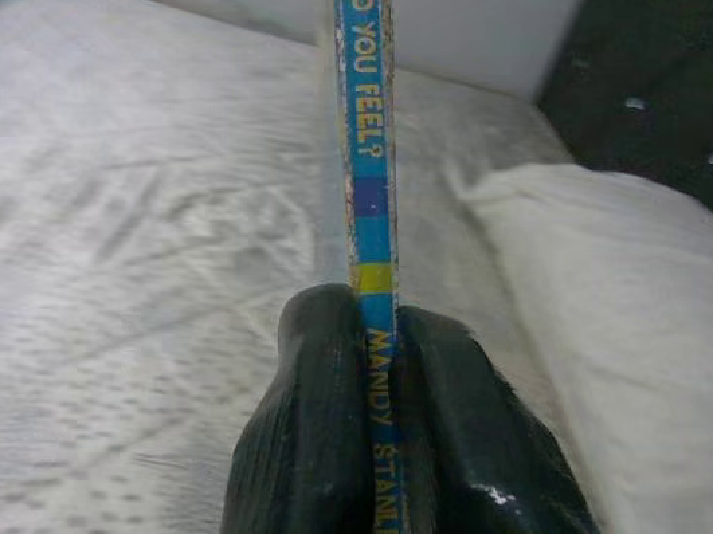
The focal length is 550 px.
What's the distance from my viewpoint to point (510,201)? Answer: The camera is 776 mm from point (510,201).
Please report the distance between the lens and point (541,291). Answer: I'd estimate 629 mm.
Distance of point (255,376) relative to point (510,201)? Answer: ~460 mm
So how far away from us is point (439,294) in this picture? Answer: That's 695 mm.
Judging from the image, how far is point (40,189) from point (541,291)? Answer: Around 597 mm, point to point.
